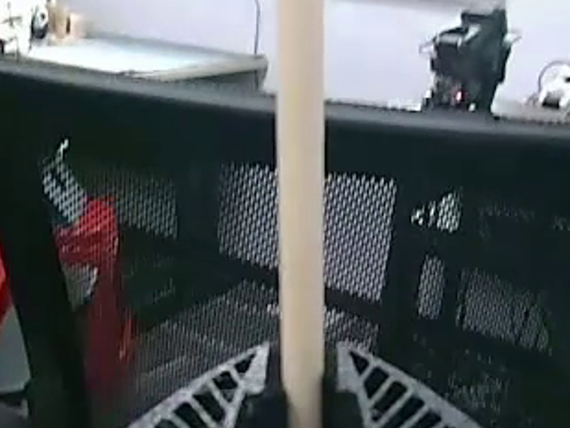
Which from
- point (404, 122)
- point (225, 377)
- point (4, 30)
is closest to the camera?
point (225, 377)

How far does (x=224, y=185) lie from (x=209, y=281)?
73 mm

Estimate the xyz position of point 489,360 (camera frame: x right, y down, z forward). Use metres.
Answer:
(0.125, 0.090, 0.502)

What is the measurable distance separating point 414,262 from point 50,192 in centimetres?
19.3

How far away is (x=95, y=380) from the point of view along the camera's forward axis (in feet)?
1.750

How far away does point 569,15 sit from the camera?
2.060 meters

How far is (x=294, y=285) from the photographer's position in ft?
0.412

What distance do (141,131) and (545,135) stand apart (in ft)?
0.617

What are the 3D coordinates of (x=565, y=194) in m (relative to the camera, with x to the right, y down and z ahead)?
(0.140, -0.010, 0.408)

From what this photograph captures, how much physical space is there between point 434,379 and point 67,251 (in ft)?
0.748

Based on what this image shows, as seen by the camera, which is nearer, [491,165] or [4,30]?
[491,165]

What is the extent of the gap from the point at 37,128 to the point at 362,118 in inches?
6.21

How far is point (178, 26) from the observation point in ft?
8.645

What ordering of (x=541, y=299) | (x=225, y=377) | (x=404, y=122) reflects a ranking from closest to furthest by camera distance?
(x=225, y=377) → (x=404, y=122) → (x=541, y=299)

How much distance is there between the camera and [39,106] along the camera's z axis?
1.327 feet

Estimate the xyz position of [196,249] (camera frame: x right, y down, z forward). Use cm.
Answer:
(-4.7, 1.9, 45.5)

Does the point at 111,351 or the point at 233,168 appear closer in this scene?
the point at 233,168

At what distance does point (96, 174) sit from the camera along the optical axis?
432 millimetres

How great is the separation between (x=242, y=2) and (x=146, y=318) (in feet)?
6.929

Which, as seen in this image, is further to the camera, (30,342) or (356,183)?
(30,342)

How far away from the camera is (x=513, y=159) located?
38.9 cm

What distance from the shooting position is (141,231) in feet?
1.494

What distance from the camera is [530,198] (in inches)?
16.14
